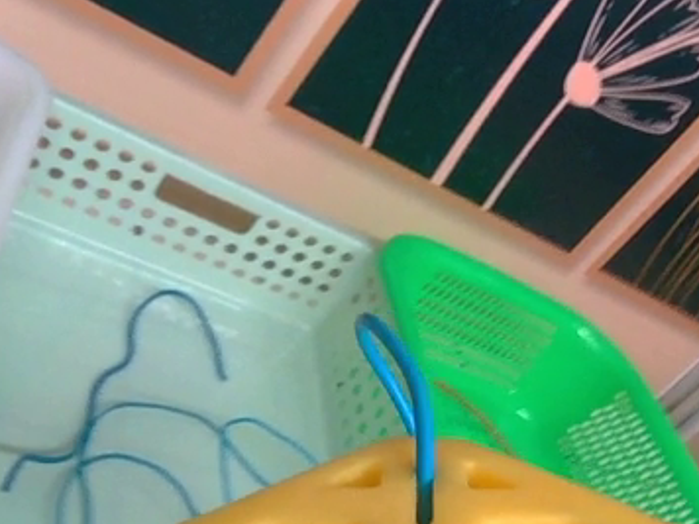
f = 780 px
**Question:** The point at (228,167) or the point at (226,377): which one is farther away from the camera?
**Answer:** the point at (228,167)

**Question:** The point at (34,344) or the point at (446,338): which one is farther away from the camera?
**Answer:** the point at (446,338)

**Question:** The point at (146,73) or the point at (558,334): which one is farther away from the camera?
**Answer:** the point at (558,334)

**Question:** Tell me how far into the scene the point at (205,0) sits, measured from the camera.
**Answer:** 0.509 m

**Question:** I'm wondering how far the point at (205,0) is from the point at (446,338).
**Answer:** 0.308 m

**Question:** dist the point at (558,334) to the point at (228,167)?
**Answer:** 0.298 m

